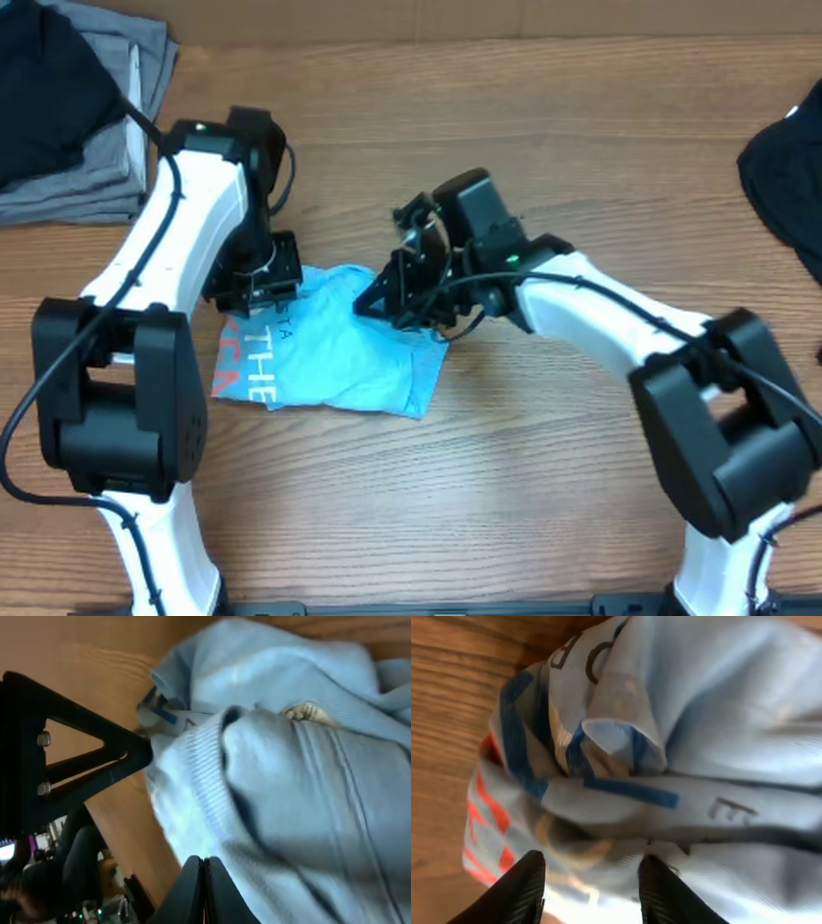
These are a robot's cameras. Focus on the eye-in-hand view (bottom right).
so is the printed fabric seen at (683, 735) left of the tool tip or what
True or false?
False
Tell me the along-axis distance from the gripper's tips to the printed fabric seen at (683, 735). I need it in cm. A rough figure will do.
2 cm more.
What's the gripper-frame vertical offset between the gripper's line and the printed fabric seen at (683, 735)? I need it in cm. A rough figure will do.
About 4 cm up.
